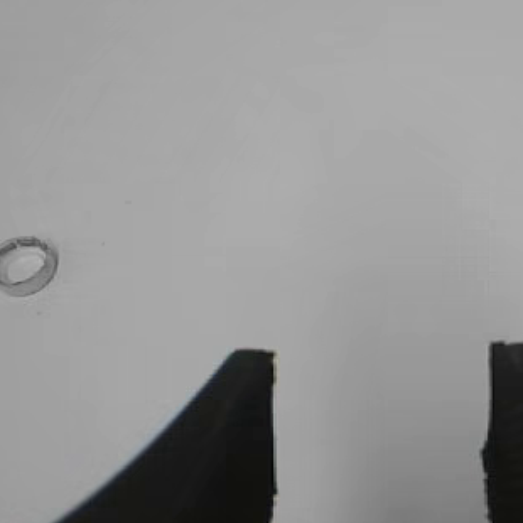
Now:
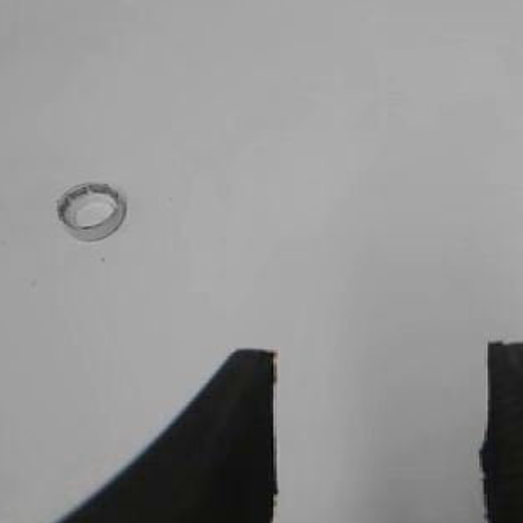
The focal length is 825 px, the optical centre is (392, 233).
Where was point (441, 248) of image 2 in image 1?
[379, 260]
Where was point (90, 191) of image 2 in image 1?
[18, 246]
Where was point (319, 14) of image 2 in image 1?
[236, 42]
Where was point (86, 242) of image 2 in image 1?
[20, 297]
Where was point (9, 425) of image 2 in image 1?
out of view
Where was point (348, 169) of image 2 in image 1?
[279, 193]
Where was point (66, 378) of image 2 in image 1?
[11, 438]
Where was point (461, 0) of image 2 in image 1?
[376, 14]
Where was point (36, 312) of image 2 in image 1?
out of view
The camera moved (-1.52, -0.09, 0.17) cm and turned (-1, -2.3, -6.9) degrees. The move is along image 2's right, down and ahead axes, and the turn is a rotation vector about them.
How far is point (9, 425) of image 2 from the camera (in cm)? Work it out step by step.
Match in image 1: out of view, so can't triangulate
Estimated depth ≈ 35.7 cm
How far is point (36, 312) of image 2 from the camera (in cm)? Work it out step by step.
Match in image 1: out of view, so can't triangulate
Estimated depth ≈ 39.1 cm
